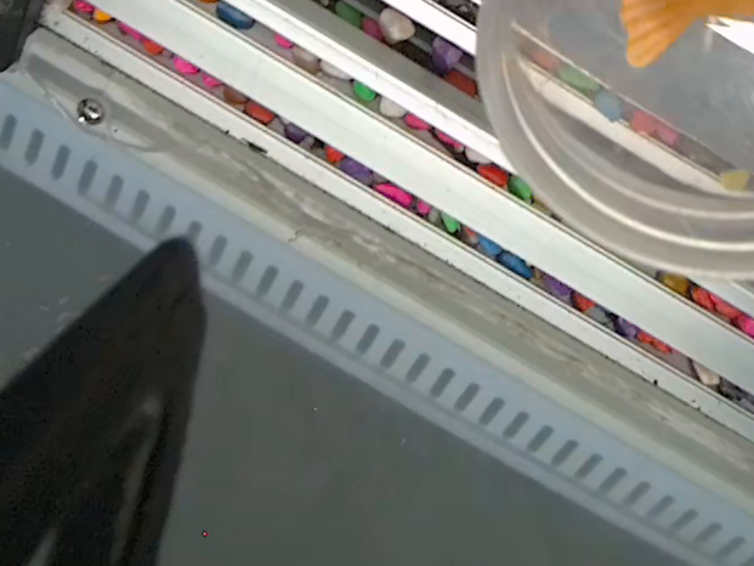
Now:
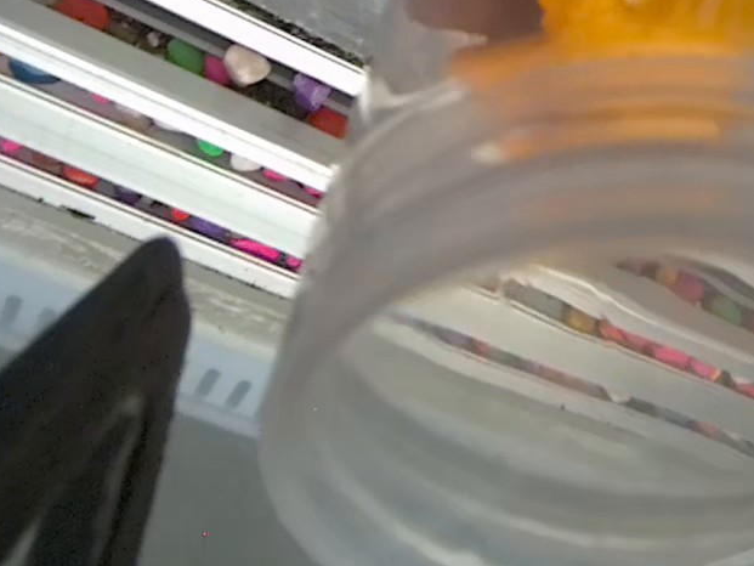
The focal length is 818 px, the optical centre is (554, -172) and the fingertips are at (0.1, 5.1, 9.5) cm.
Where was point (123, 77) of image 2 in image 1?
[304, 22]
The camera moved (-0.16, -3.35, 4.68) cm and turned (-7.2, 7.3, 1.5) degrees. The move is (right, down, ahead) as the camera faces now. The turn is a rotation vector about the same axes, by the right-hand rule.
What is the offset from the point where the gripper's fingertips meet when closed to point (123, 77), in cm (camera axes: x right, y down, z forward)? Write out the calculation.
Same point in image 1: (304, 22)
Lens distortion: small
Corrected for the turn = (304, 22) rotated by (7.2, -7.3, -1.5) degrees = (196, -69)
Disparity in y = -69 − 77 = -146 px
Pixels from centre = -69 − (-172) = 103 px
Depth = (focal length × move down − pixels from centre × move ahead) / disparity = (818 × (-3.35) − 103 × 4.68) / (-146) = (-2740.3 − 482.04) / (-146) = -3222.34 / (-146) = 22.1 cm
Right of the camera ≈ -11.7 cm
Down from the camera ≈ 6.3 cm
From the fingertips = (right, down, depth) − fingertips = (-11.7, 6.3, 22.1) − (0.1, 5.1, 9.5) = (-11.8, 1.2, 12.6) cm
Between the fingers? no
